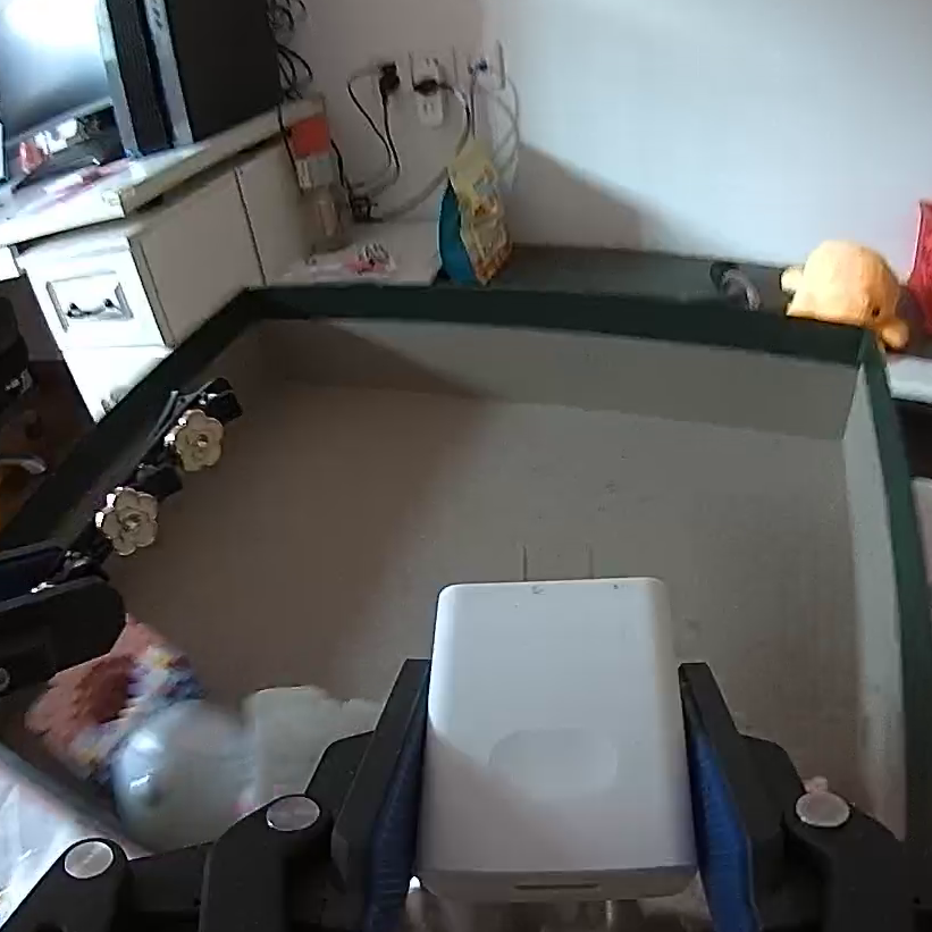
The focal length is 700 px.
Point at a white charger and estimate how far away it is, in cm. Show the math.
Pixel: (554, 737)
Edges: (426, 745), (683, 736)
Size in pixels = √((683 − 426)² + (745 − 736)²) = 257 px
Real size ≈ 3.7 cm
Depth = focal length × real size / size in pixels = 700 × 3.7 / 257 = 10.1 cm
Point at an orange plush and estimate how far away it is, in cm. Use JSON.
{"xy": [845, 282], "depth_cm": 86.8}
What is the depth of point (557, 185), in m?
1.157
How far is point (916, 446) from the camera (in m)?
0.924
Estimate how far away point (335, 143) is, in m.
1.163
